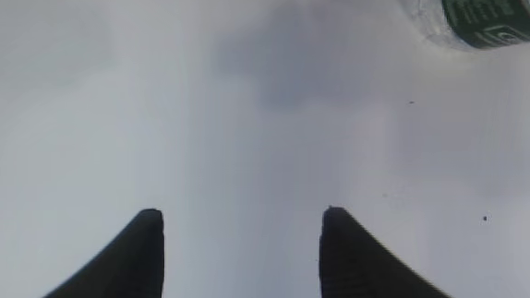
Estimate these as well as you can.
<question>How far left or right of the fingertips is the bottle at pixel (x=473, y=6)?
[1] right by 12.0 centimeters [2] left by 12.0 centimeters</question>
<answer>1</answer>
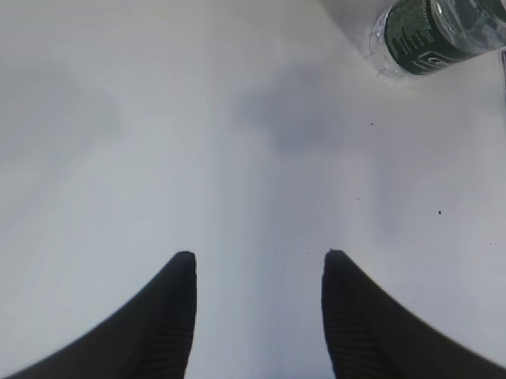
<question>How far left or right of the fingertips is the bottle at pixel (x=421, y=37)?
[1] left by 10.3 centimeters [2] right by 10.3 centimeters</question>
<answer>2</answer>
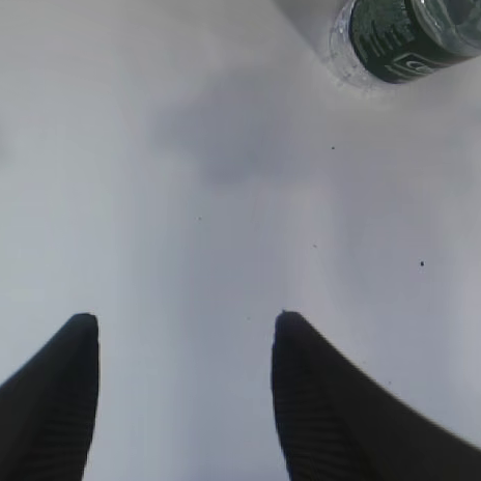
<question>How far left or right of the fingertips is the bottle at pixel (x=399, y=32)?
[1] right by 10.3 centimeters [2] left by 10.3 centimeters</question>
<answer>1</answer>
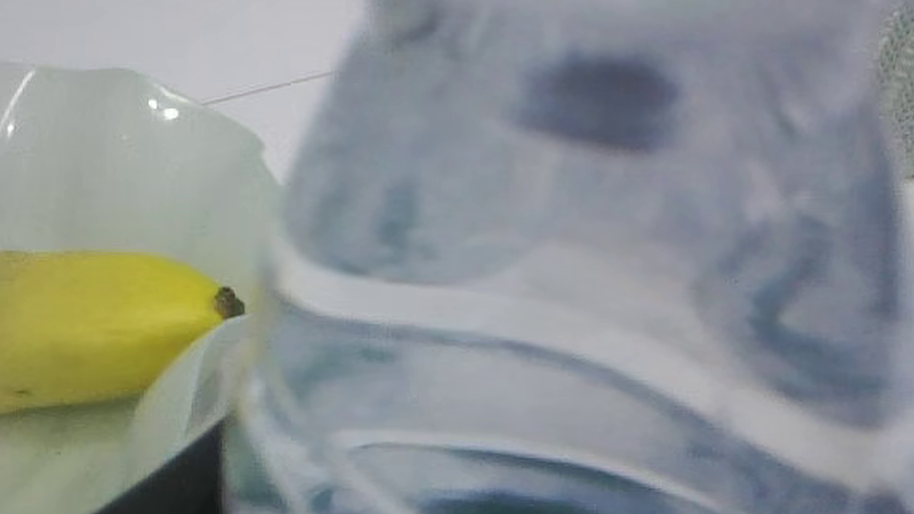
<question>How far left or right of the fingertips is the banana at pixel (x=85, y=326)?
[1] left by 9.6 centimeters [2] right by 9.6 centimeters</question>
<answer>1</answer>
